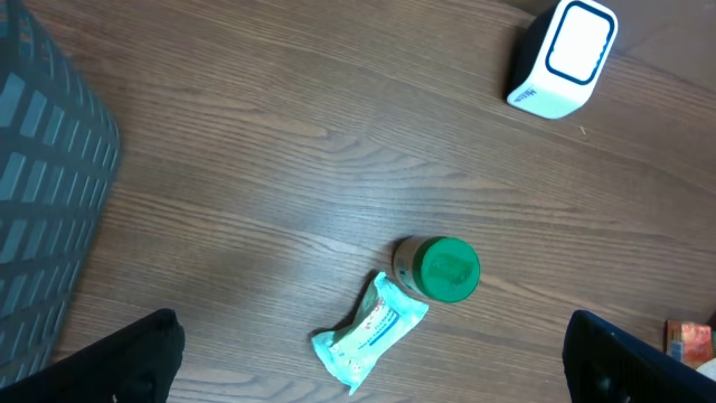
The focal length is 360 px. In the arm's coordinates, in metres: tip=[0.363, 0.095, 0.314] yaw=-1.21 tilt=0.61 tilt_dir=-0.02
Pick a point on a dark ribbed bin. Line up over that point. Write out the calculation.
Dark ribbed bin: at (58, 124)
Spot straight below the gripper: (284, 260)
Error right in the image ≈ -0.160 m
Error up in the image ≈ 0.097 m
Image right, in the arm's axes = (cos(yaw), sin(yaw)) = (cos(-1.21), sin(-1.21)) = (0.353, -0.936)
Image up, in the arm's axes = (-sin(yaw), cos(yaw)) = (0.936, 0.353)
Move = error right × image right + error up × image up = -0.160 × (0.353, -0.936) + 0.097 × (0.936, 0.353) = (0.034, 0.184) m
New position = tip + move = (0.363, 0.095) + (0.034, 0.184) = (0.397, 0.279) m
Distance to move = √(0.034² + 0.184²) = 0.187 m
Already lined up (within 0.02 m)? 0.187 ≥ 0.02, so no
